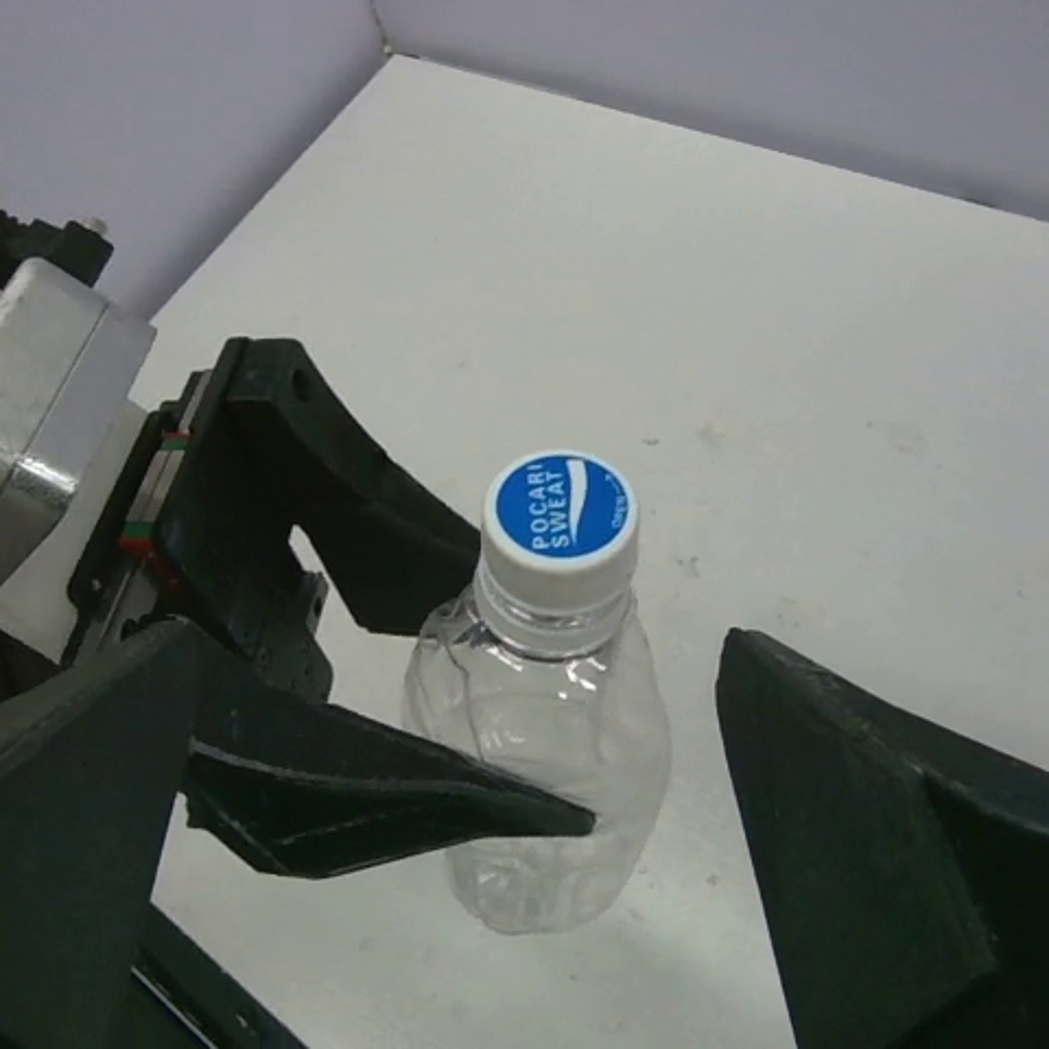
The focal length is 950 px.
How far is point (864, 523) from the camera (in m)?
0.580
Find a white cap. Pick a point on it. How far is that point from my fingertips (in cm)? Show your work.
Where the fingertips would meet: pixel (454, 639), depth ≈ 14.9 cm
White cap: pixel (560, 514), depth ≈ 17.5 cm
Forward = object depth - fingertip depth = 17.5 - 14.9 = 2.6 cm
Right of the fingertips ≈ 1.9 cm
Down from the fingertips ≈ -2.0 cm
Total distance = √(forward² + right² + down²) = √(2.6² + 1.9² + (-2.0)²) = 3.8 cm
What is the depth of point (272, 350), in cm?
21.9
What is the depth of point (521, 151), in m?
0.814
